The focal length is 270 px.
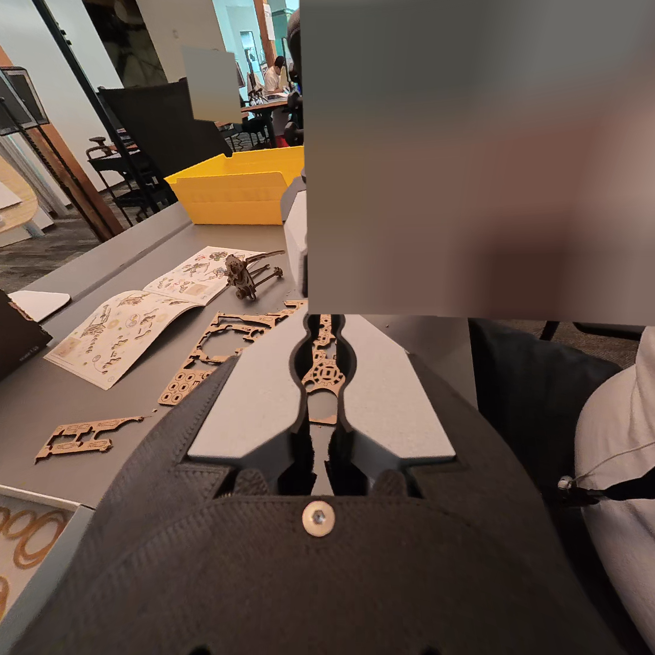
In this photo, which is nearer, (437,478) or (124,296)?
(437,478)

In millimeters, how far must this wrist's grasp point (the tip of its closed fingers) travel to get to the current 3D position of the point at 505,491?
113

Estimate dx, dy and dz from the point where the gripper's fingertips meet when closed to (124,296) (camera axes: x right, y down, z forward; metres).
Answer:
(-0.295, -0.030, 0.247)

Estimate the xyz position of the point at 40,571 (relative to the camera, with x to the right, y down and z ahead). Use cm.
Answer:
(-16.1, 13.7, 15.4)

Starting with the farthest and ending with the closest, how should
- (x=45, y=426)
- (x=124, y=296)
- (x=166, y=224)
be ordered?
1. (x=166, y=224)
2. (x=124, y=296)
3. (x=45, y=426)

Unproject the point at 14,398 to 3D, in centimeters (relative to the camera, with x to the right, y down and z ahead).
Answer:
(-34.2, 7.8, 30.0)

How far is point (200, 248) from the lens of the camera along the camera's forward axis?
53.4cm

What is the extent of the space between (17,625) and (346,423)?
22.8cm

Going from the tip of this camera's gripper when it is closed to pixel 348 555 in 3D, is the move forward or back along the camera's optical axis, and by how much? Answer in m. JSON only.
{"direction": "back", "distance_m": 0.107}

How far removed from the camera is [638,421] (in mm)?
222

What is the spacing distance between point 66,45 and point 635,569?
2.431 metres

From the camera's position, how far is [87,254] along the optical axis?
59.3 cm

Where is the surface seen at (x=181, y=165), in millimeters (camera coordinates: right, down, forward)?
(-526, -581, 988)

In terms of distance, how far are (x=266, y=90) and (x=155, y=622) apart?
5.314 metres

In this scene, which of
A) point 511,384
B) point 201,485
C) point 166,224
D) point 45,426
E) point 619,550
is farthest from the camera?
point 166,224

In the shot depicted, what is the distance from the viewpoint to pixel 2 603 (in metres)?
0.169

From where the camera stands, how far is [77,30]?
3.814m

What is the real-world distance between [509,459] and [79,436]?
33.3 cm

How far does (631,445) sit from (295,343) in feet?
0.963

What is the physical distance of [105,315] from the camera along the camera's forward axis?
373 mm

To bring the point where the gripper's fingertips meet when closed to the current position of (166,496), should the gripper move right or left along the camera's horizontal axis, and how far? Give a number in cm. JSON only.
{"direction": "left", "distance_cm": 3.3}

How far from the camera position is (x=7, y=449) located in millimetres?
254

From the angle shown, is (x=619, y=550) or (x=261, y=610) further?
(x=619, y=550)

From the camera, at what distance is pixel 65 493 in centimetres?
21.6

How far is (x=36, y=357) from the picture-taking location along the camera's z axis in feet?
1.145

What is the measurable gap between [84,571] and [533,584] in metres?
0.074
